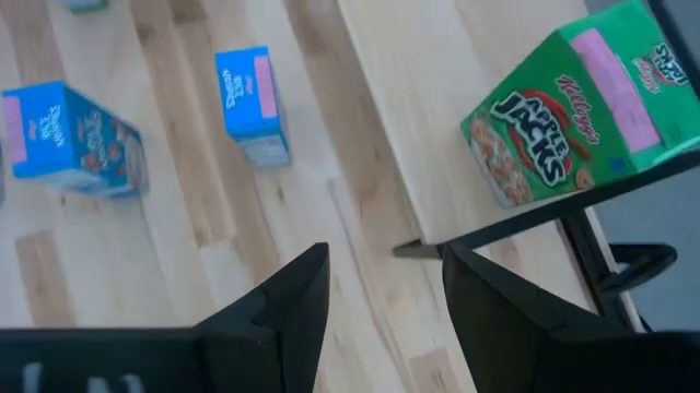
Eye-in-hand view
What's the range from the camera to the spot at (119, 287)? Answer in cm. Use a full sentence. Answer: Seen from the camera, the spot at (119, 287) lies at a depth of 37.3 cm.
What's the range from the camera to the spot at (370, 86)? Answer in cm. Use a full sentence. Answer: Seen from the camera, the spot at (370, 86) lies at a depth of 26.7 cm.
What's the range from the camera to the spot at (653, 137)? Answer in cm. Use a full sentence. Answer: Seen from the camera, the spot at (653, 137) lies at a depth of 14.1 cm.
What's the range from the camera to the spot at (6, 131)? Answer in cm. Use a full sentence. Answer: Seen from the camera, the spot at (6, 131) lies at a depth of 37.6 cm.
